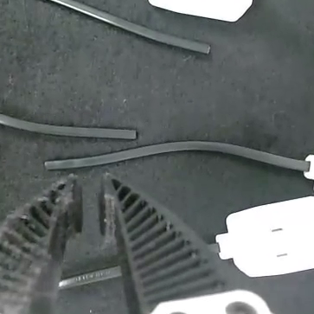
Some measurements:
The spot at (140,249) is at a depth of 4 inches.
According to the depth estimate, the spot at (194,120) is 8 inches from the camera.
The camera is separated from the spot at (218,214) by 8 inches.
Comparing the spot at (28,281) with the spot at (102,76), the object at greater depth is the spot at (102,76).
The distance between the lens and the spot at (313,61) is 8 inches.
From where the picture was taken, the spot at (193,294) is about 3 inches away.
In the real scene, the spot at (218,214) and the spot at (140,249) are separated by 4 inches, point to point.
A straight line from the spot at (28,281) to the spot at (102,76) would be 5 inches long.
